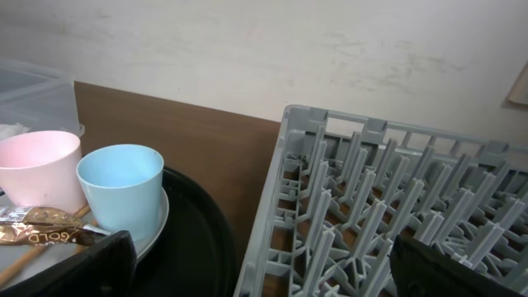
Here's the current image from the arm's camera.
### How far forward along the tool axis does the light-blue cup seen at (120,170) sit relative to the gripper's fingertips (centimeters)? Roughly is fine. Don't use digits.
eighteen centimetres

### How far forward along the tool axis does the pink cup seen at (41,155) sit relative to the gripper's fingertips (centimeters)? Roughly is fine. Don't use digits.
nineteen centimetres

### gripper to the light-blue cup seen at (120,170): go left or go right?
left

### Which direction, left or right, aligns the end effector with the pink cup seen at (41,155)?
left

